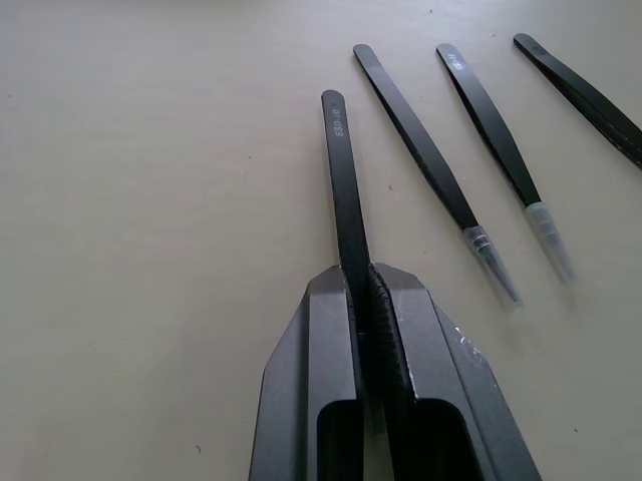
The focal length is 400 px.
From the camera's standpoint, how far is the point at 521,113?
0.483ft

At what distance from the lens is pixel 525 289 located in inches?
4.18

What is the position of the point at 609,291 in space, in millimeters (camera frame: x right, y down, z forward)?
(79, 14, 107)

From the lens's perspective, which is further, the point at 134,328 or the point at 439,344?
the point at 134,328

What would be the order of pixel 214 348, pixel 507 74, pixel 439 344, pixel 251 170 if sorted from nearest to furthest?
pixel 439 344 → pixel 214 348 → pixel 251 170 → pixel 507 74

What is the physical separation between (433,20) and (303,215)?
0.128 meters

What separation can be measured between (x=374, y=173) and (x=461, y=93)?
0.056 meters

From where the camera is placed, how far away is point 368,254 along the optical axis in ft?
0.354

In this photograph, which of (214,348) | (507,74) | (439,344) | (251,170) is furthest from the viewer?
(507,74)

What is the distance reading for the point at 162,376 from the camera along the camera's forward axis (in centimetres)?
9.0

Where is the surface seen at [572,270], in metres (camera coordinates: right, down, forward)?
(0.070, 0.009, 0.109)

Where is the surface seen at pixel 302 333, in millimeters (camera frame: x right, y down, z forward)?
(-3, 17, 72)

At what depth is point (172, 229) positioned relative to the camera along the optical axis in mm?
112

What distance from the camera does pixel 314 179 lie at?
0.124 metres

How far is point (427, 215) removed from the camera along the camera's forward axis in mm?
119

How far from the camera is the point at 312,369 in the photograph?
64 millimetres

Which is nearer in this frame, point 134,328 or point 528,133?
point 134,328

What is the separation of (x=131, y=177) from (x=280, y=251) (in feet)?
0.176

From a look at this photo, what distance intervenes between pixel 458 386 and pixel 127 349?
7.4 centimetres

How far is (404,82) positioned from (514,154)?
0.051 metres

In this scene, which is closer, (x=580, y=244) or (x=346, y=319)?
(x=346, y=319)

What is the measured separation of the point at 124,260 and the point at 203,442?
0.172 ft

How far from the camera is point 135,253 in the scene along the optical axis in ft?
0.353
